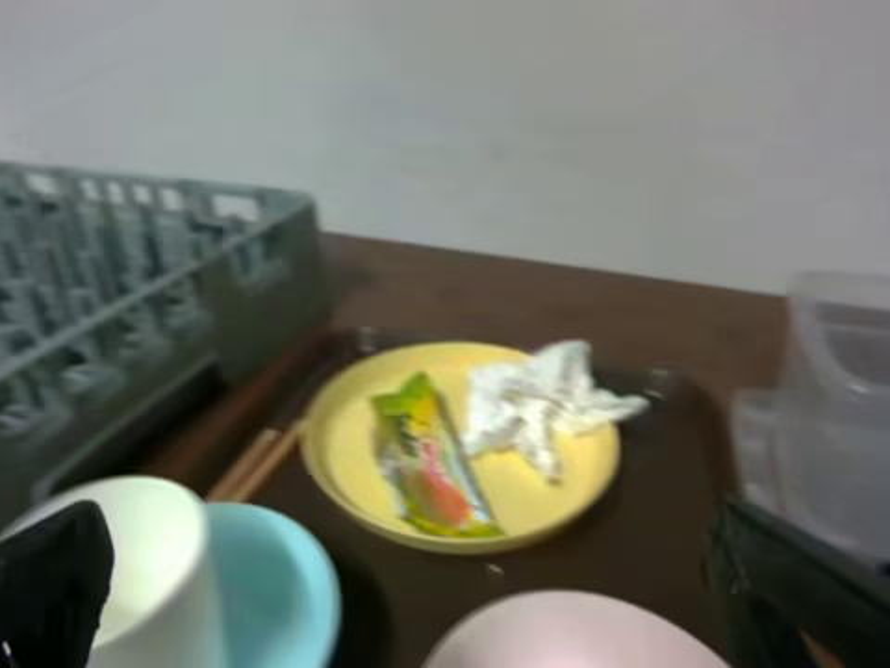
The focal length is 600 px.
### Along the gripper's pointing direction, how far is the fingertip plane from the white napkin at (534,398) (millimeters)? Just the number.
253

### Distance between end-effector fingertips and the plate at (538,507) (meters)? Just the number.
0.250

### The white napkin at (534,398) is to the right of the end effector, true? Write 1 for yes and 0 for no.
1

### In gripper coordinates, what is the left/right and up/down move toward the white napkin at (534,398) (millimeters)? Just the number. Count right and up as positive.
(85, -122)

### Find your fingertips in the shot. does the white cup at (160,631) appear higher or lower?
lower

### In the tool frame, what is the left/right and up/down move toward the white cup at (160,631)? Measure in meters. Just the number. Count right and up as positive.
(-0.074, -0.092)

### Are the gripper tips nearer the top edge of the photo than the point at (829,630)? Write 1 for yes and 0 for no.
1

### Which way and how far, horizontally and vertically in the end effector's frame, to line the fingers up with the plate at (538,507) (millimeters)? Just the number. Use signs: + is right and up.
(76, -150)

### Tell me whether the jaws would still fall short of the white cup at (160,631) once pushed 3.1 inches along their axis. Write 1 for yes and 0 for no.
0

